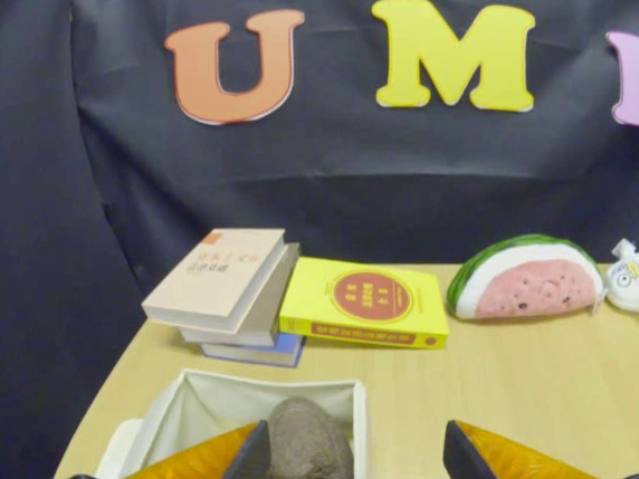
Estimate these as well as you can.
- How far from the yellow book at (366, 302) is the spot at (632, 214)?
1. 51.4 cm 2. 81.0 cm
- 2
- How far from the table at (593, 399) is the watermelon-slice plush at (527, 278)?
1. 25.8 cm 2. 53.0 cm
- 1
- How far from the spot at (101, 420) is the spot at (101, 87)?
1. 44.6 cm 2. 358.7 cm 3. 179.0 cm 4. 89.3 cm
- 4
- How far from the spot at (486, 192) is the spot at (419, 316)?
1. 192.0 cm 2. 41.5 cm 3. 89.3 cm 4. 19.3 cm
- 2
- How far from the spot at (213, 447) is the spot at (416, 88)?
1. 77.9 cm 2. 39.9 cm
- 1
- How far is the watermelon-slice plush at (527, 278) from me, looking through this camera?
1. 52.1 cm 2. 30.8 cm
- 1
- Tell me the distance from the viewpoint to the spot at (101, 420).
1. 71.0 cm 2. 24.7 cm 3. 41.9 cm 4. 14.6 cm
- 3
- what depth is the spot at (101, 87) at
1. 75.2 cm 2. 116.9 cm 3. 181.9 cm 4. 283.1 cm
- 1
